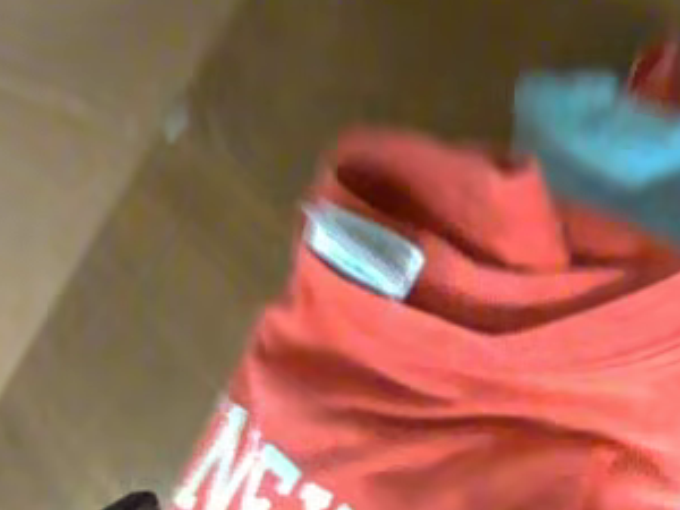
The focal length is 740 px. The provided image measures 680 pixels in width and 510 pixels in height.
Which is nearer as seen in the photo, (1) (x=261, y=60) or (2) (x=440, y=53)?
(2) (x=440, y=53)

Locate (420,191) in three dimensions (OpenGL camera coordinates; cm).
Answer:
(3.0, 2.3, -26.4)

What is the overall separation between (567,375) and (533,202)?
57 mm

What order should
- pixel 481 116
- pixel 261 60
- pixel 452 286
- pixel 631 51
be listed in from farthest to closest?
pixel 261 60
pixel 481 116
pixel 631 51
pixel 452 286

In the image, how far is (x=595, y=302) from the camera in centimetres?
21.7

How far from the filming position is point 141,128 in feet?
1.634

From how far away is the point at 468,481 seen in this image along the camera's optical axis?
22.7 centimetres

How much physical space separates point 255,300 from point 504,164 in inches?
8.13

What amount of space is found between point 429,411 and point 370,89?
0.678 ft

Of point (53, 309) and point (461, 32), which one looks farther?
point (53, 309)

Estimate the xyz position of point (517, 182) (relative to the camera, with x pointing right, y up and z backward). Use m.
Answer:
(0.059, 0.024, -0.237)

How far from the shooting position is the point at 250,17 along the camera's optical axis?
1.497 ft

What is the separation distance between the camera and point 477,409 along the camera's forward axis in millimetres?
240

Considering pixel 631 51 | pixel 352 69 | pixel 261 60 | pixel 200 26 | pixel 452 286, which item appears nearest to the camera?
pixel 452 286

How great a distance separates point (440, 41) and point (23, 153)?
0.260 m

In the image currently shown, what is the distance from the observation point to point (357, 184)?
0.934ft

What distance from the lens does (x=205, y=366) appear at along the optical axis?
42.8 cm

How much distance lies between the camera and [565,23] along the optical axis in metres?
0.342

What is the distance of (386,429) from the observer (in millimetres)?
255

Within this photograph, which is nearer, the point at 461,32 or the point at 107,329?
the point at 461,32

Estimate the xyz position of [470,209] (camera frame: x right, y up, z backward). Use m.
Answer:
(0.045, 0.016, -0.250)

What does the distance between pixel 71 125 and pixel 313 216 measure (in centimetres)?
26.4
